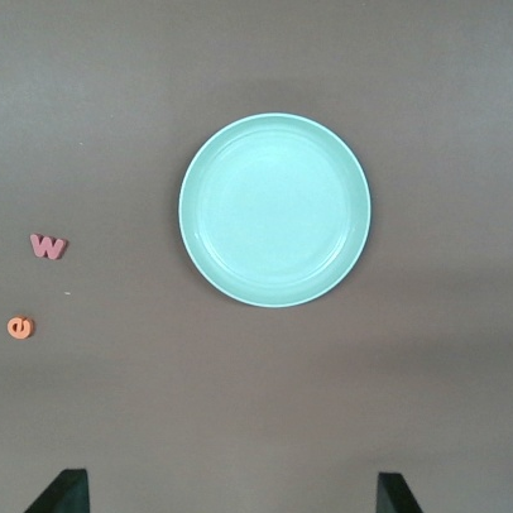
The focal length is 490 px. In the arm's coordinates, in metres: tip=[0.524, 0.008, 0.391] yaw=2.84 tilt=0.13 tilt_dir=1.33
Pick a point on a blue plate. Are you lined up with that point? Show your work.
Blue plate: at (273, 196)
Where the gripper would land: (252, 273)
Error right in the picture: about 0.023 m
Error up in the picture: about 0.083 m
Picture right, in the arm's axes = (cos(yaw), sin(yaw)) = (cos(2.84), sin(2.84)) = (-0.955, 0.297)
Picture up, in the arm's axes = (-sin(yaw), cos(yaw)) = (-0.297, -0.955)
Move = error right * picture right + error up * picture up = 0.023 * (-0.955, 0.297) + 0.083 * (-0.297, -0.955) = (-0.047, -0.072) m
New position = tip + move = (0.524, 0.008) + (-0.047, -0.072) = (0.477, -0.064) m
Distance to move = sqrt((-0.047)^2 + (-0.072)^2) = 0.086 m
Lined up (within 0.02 m)? 0.086 >= 0.02, so no
